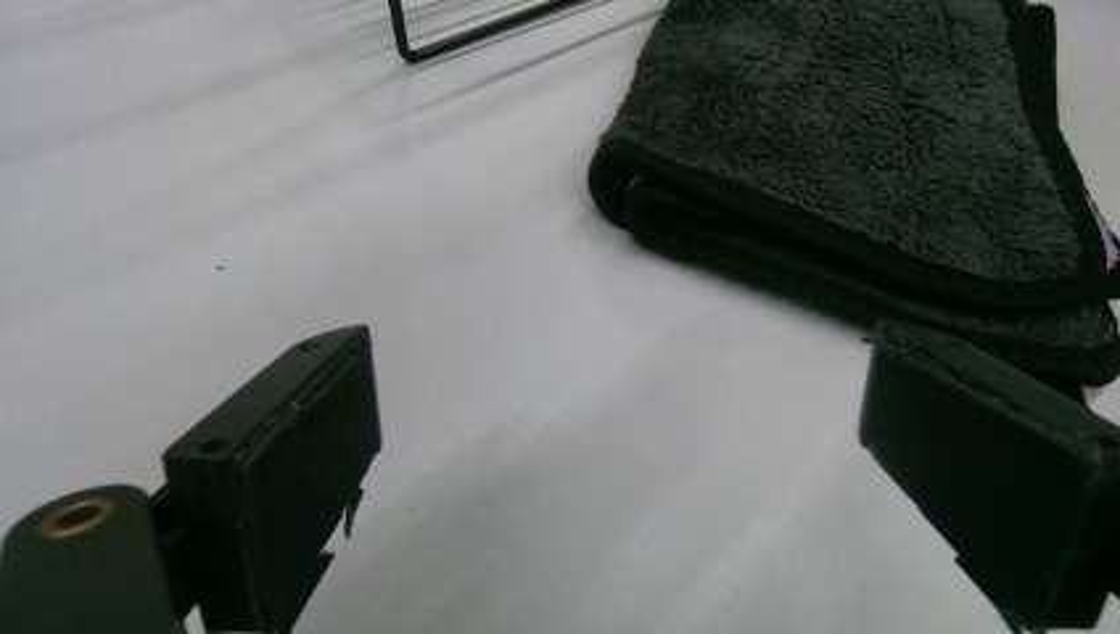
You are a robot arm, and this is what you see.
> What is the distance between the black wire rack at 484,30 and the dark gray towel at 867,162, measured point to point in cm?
approx. 15.5 centimeters
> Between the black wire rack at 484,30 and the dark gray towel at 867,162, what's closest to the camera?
the dark gray towel
